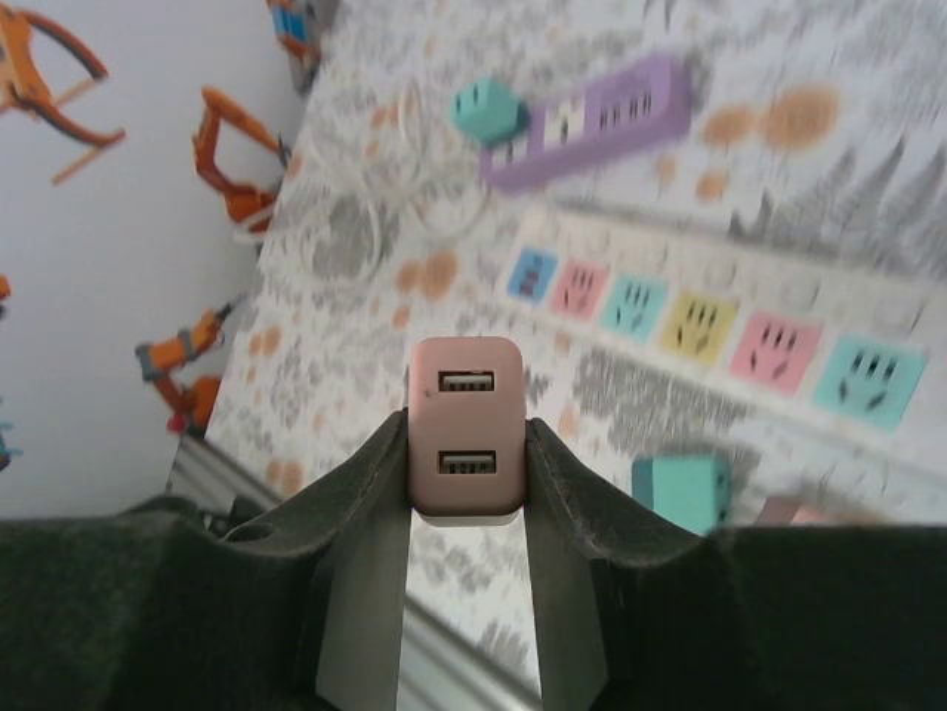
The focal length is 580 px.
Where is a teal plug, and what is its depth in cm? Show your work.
Pixel: (489, 114)
Opposite edges: (462, 90), (513, 136)
Size in the image = √((513 - 462)² + (136 - 90)²) = 69 px
Actual size ≈ 4.9 cm
Depth = focal length × actual size / size in the image = 580 × 4.9 / 69 = 41.2 cm
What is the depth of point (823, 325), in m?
0.271
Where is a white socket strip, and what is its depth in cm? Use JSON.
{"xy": [892, 311], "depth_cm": 25.4}
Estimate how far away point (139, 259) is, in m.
0.740
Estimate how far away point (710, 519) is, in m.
0.290
